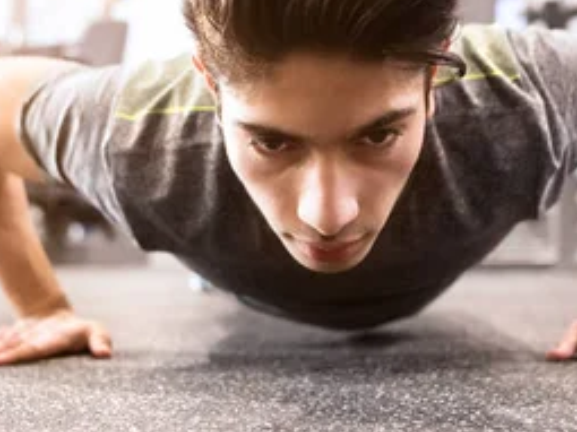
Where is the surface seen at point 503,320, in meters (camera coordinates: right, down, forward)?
(0.28, 0.14, 1.20)

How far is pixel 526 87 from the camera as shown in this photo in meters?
0.69

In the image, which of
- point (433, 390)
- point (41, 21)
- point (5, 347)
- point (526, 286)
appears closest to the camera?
point (433, 390)

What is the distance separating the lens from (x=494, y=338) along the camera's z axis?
100 centimetres

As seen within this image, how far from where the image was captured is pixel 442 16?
57 cm

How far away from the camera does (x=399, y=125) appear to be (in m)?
0.57

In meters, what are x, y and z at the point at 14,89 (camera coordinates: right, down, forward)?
(-0.25, -0.11, 0.83)

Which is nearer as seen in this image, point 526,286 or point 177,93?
point 177,93

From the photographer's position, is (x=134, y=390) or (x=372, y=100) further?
(x=134, y=390)

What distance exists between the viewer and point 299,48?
0.55m

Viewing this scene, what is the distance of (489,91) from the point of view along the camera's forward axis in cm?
69

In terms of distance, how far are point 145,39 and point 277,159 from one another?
4.80 meters

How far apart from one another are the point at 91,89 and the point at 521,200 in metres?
0.37

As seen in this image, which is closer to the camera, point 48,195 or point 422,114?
point 422,114

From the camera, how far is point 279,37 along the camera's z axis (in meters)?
0.55

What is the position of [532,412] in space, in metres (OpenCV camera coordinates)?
(0.16, 0.13, 0.58)

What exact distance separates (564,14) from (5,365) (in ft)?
6.73

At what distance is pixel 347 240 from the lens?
0.60m

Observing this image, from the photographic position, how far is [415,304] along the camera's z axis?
2.94 ft

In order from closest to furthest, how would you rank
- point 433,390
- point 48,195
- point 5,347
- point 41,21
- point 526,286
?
point 433,390, point 5,347, point 526,286, point 48,195, point 41,21

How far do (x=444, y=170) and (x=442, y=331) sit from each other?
0.43 m

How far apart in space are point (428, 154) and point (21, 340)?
437mm

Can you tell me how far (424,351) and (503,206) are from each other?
8.4 inches
